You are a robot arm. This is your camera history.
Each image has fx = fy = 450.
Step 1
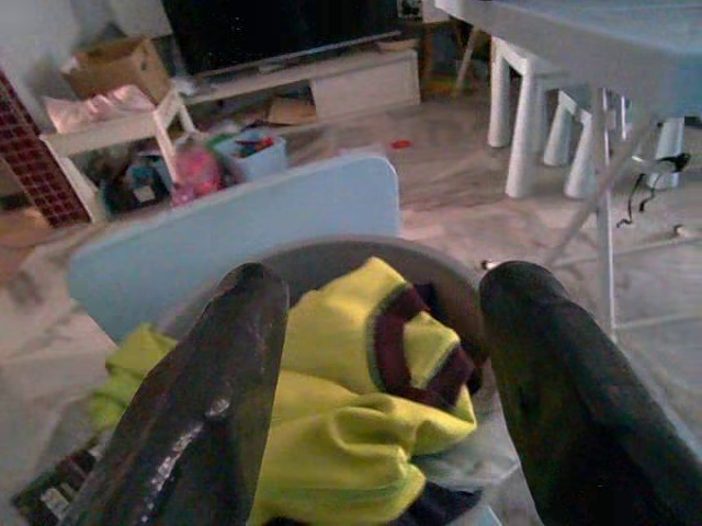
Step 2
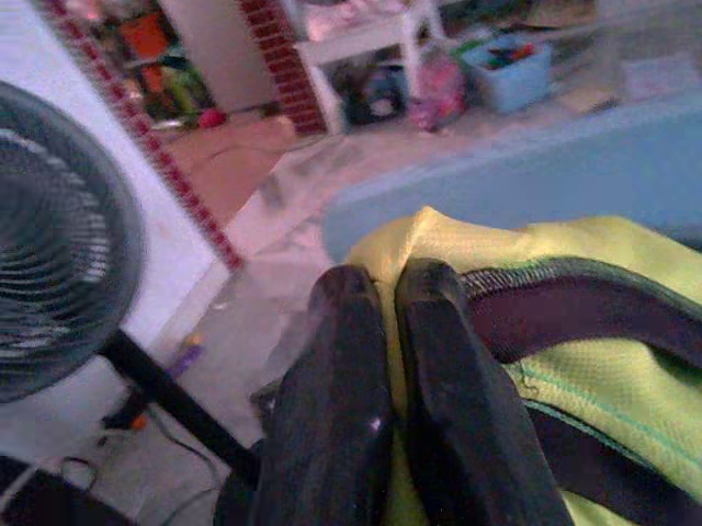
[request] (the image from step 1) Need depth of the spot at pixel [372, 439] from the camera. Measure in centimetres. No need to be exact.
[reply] 22 centimetres
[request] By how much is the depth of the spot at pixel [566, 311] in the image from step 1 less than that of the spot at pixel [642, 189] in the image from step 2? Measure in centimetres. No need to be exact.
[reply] 23 centimetres
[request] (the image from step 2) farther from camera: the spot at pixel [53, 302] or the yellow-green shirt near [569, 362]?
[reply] the spot at pixel [53, 302]
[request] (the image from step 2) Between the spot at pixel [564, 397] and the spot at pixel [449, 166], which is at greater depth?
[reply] the spot at pixel [449, 166]
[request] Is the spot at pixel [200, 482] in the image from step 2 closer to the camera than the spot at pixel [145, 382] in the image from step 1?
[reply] no
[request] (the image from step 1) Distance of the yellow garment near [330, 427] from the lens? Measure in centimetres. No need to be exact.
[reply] 21 centimetres
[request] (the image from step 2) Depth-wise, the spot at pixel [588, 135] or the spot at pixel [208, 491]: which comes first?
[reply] the spot at pixel [588, 135]
